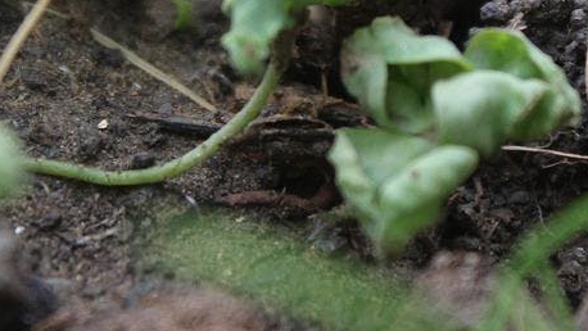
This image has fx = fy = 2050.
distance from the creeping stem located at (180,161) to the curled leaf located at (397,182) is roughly 38mm
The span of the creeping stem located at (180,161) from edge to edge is 2mm.
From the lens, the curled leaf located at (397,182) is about 236mm away.
